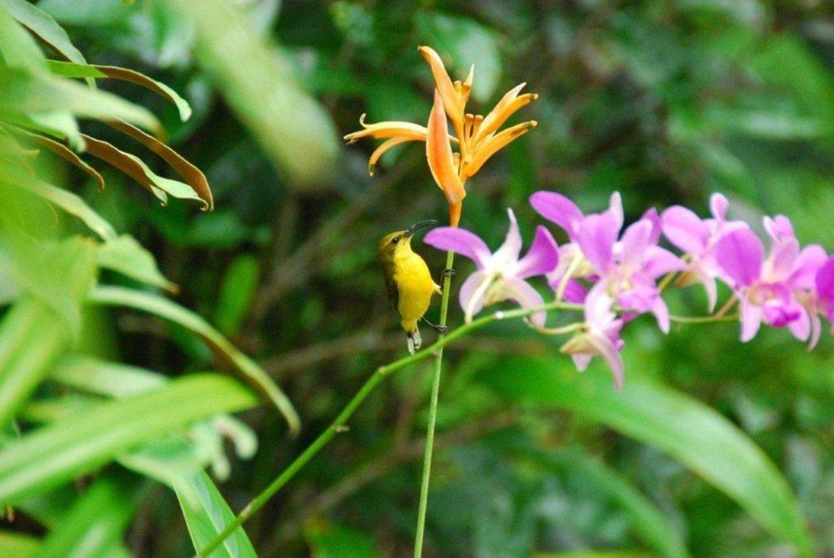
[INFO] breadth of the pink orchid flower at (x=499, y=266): 7.2 cm
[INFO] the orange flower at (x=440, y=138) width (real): 11.2 cm
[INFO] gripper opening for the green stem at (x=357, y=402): 0.4 cm
